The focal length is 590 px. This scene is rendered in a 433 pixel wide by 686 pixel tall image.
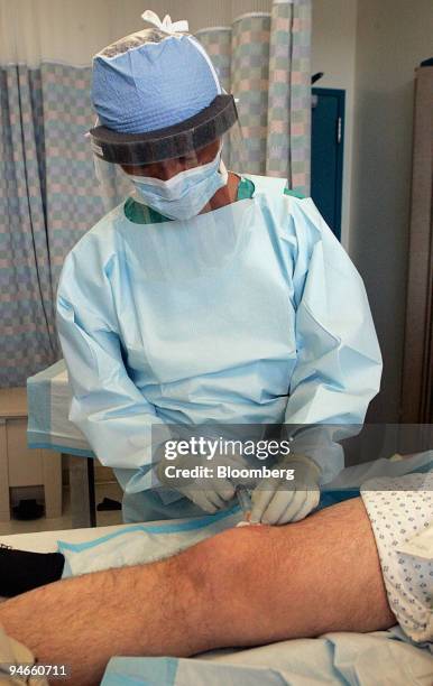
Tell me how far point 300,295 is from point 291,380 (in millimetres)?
165

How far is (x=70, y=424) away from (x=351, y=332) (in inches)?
33.5

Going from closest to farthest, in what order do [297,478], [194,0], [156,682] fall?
1. [156,682]
2. [297,478]
3. [194,0]

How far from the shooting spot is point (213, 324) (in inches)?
43.8

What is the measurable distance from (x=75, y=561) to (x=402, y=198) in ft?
6.27

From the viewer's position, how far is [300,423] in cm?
104

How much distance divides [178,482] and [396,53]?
2.06 m

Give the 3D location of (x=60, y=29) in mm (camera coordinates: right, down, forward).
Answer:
(-672, -1346, 2551)

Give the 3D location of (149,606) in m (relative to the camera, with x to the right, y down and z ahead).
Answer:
(-0.10, 0.38, 0.86)

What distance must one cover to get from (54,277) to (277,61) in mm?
1334

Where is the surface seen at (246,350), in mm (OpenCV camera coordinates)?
(55, 13, 1095)

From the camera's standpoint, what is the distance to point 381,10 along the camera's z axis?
8.08 ft

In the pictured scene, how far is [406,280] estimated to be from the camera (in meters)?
2.32

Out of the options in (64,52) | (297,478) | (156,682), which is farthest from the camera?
(64,52)

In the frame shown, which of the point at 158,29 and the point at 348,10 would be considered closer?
the point at 158,29

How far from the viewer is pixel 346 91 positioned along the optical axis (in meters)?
2.71

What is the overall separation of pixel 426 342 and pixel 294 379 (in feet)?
3.79

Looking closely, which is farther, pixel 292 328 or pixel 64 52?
pixel 64 52

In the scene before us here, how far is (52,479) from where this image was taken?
2537 mm

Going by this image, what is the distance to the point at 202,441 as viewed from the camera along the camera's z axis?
108 centimetres

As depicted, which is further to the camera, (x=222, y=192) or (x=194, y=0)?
(x=194, y=0)

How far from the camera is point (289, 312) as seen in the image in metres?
1.11

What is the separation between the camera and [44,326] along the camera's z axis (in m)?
2.74
